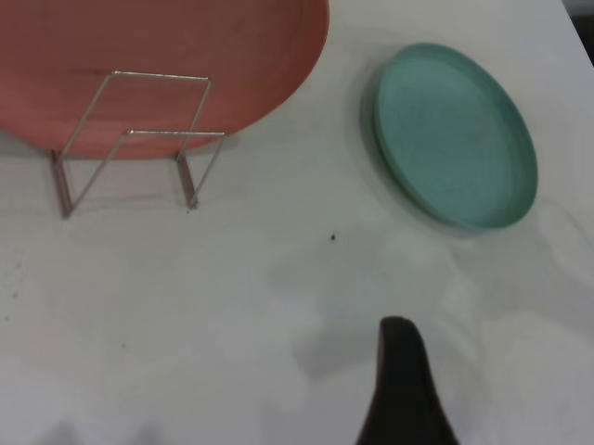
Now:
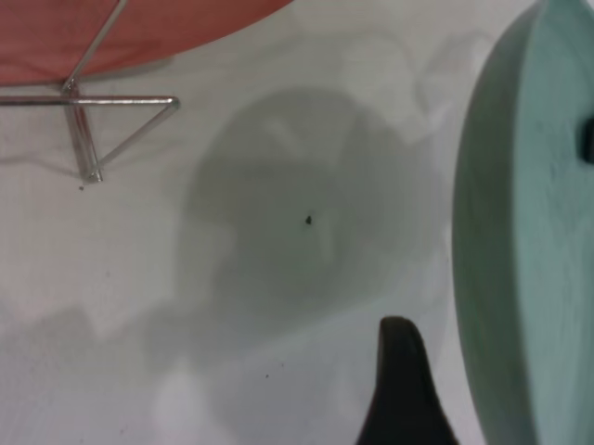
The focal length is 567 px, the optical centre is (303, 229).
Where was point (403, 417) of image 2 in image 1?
on the gripper
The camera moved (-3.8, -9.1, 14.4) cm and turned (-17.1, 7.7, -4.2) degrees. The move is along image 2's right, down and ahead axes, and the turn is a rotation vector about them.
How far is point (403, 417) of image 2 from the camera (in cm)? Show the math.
Match in image 1: it moves with the camera, so can't triangulate
Estimated depth ≈ 8.8 cm
